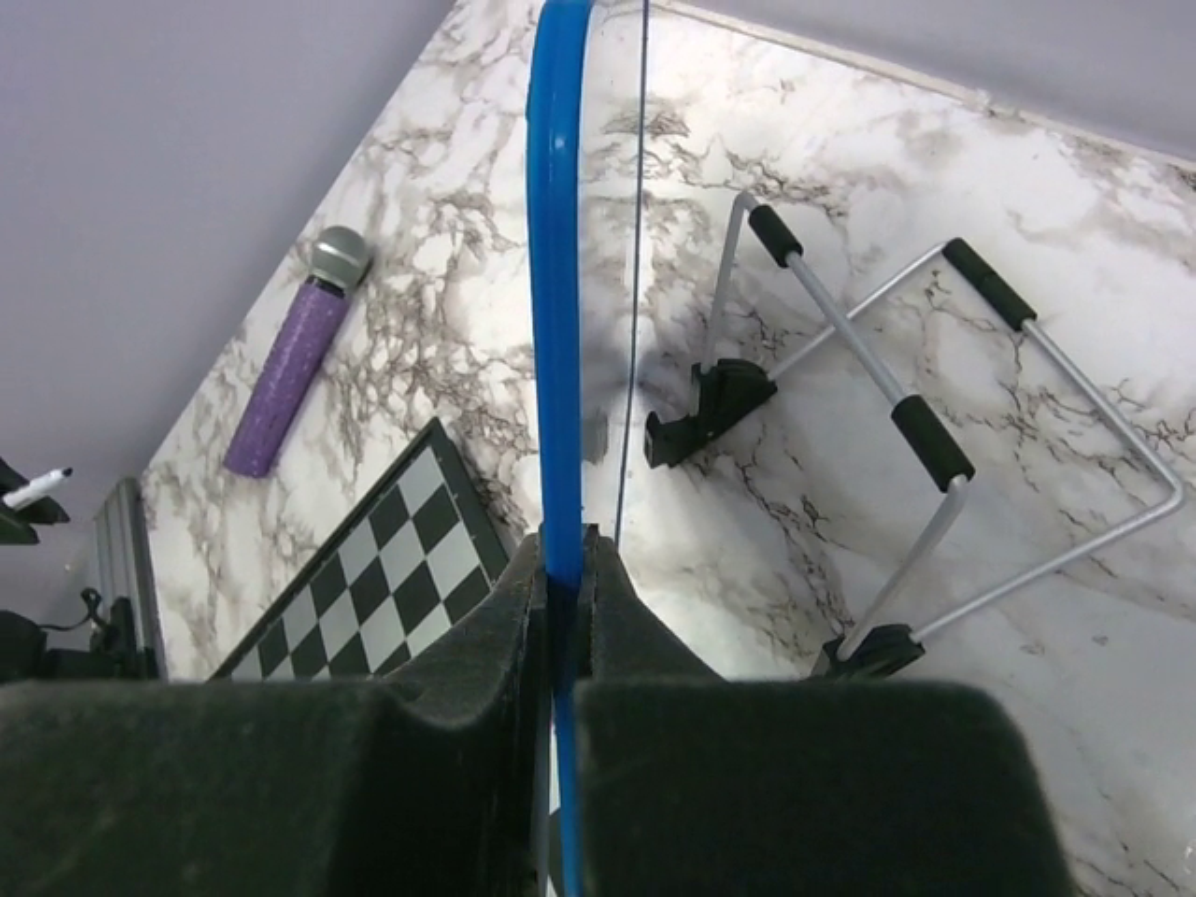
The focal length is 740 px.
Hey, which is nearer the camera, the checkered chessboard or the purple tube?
the checkered chessboard
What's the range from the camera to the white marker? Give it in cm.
37.6 cm
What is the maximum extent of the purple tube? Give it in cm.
19.0 cm
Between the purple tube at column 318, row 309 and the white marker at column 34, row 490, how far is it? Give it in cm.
31.5 cm
